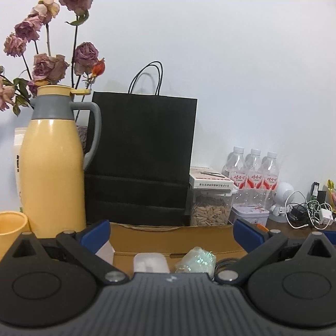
Question: Estimate depth: the spot at column 23, row 209. Use cm. Answer in a sentence.
Answer: From where the picture was taken, the spot at column 23, row 209 is about 28.8 centimetres away.

Question: Please report the distance between the lens and the spot at column 281, row 131. Use cm. Answer in a sentence.
Answer: In camera coordinates, the spot at column 281, row 131 has a depth of 58.6 centimetres.

Question: What depth does the camera see the cardboard box at pixel column 174, row 233 at? Use cm. Answer in a sentence.
Answer: The cardboard box at pixel column 174, row 233 appears at a camera distance of 35.2 centimetres.

Question: Which of the spot at column 258, row 110 and the spot at column 128, row 189 is at the greater distance from the camera? Answer in a sentence.
Answer: Between the spot at column 258, row 110 and the spot at column 128, row 189, the object deeper in the scene is the spot at column 258, row 110.

Question: Compute the depth of the spot at column 97, row 87 in camera coordinates. Use cm. Answer in a sentence.
Answer: In this image, the depth of the spot at column 97, row 87 is roughly 50.8 centimetres.

Question: What depth would a depth sensor at the camera report for the spot at column 297, row 115? Use cm. Answer in a sentence.
Answer: The camera sees the spot at column 297, row 115 at a depth of 58.2 centimetres.

Question: need distance the spot at column 128, row 189 to the cardboard box at pixel column 174, row 233
Use cm. Answer in a sentence.
Answer: The distance separating the spot at column 128, row 189 and the cardboard box at pixel column 174, row 233 is roughly 16.4 centimetres.

Question: The spot at column 200, row 57 and the spot at column 281, row 131: distance? Use cm. Answer in a sentence.
Answer: The actual distance between the spot at column 200, row 57 and the spot at column 281, row 131 is close to 37.3 centimetres.

